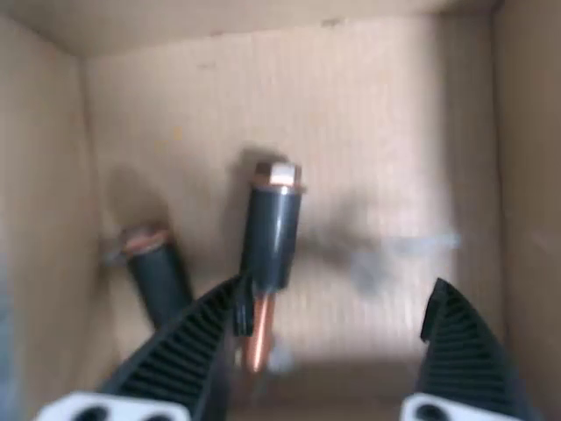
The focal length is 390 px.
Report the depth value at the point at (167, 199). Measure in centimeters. 15.3 cm
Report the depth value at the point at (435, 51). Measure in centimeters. 14.6 cm
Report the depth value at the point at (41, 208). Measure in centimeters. 12.2 cm
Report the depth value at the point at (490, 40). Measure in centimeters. 14.0 cm
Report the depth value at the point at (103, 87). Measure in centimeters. 15.3 cm
